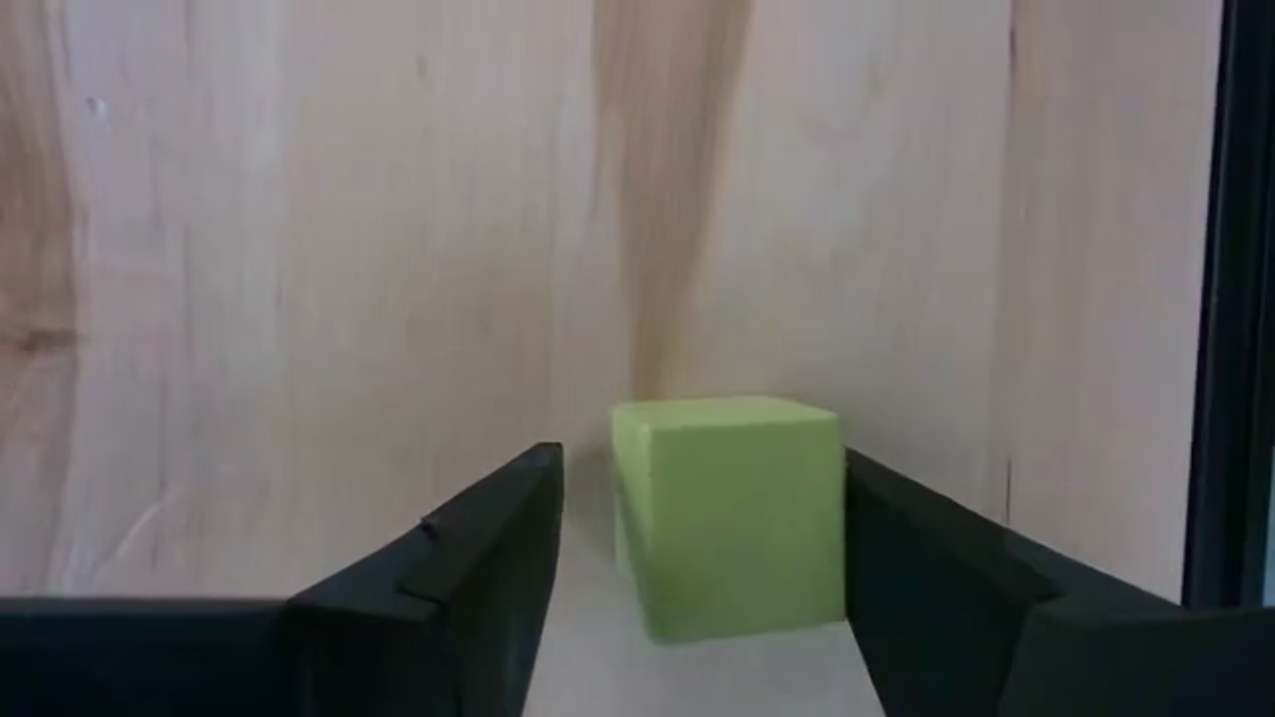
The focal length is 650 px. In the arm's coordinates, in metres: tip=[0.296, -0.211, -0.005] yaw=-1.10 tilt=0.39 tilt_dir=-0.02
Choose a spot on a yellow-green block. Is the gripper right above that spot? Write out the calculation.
Yellow-green block: pixel (732, 461)
Spot straight below the gripper: (701, 476)
Error right in the picture ≈ -0.004 m
Error up in the picture ≈ 0.008 m
Picture right, in the arm's axes = (cos(yaw), sin(yaw)) = (cos(-1.10), sin(-1.10)) = (0.454, -0.891)
Picture up, in the arm's axes = (-sin(yaw), cos(yaw)) = (0.891, 0.454)
Move = error right * picture right + error up * picture up = -0.004 * (0.454, -0.891) + 0.008 * (0.891, 0.454) = (0.005, 0.007) m
Goal = tip + move = (0.296, -0.211) + (0.005, 0.007) = (0.301, -0.204) m
Length of the move = sqrt(0.005^2 + 0.007^2) = 0.009 m
Lined up (within 0.02 m)? 0.009 < 0.02, so yes
